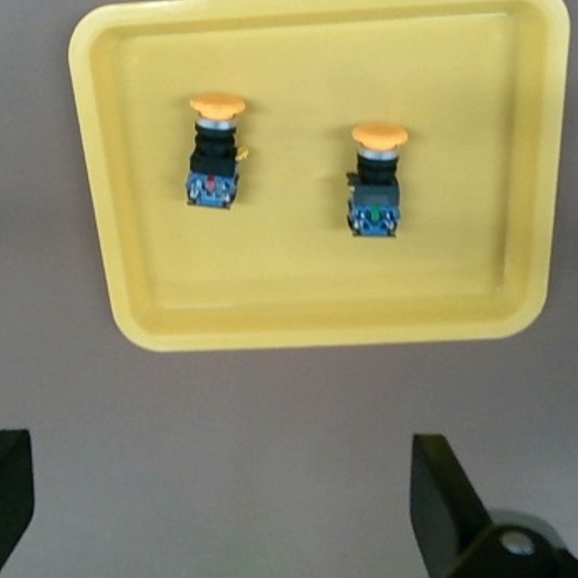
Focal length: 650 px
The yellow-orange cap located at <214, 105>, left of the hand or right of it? Left.
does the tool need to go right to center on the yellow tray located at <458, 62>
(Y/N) Y.
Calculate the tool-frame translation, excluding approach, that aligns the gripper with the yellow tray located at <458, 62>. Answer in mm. Right: 145 millimetres, up: 133 millimetres.
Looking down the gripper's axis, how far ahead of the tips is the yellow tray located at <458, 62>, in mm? 307 millimetres.
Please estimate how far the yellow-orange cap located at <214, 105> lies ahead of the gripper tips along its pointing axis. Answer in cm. 28.8 centimetres.
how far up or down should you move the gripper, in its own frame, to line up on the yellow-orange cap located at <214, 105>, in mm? Up: 102 millimetres.
